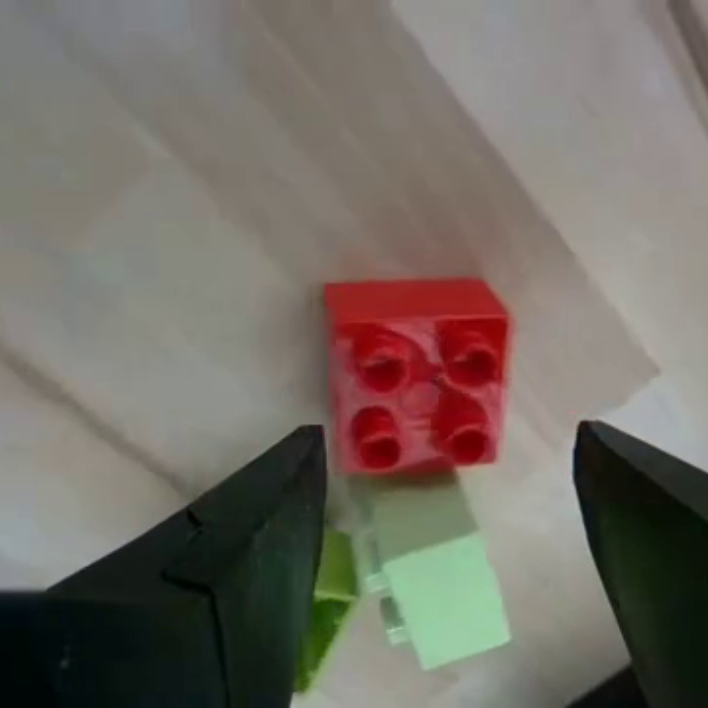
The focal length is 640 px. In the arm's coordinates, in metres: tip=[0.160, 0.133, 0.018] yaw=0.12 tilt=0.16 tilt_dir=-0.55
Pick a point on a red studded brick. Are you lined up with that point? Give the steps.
Red studded brick: pixel (421, 374)
Going straight down, the gripper lands at: (459, 441)
Gap right in the picture ≈ -0.006 m
Gap up in the picture ≈ 0.012 m
Picture right, in the arm's axes = (cos(yaw), sin(yaw)) = (cos(0.12), sin(0.12)) = (0.993, 0.120)
Picture up, in the arm's axes = (-sin(yaw), cos(yaw)) = (-0.120, 0.993)
Move = gap right × picture right + gap up × picture up = -0.006 × (0.993, 0.120) + 0.012 × (-0.120, 0.993) = (-0.007, 0.011) m
Target = tip + move = (0.160, 0.133) + (-0.007, 0.011) = (0.153, 0.144) m
Length of the move = √((-0.007)² + 0.011²) = 0.013 m
Lined up (within 0.02 m)? 0.013 < 0.02, so yes
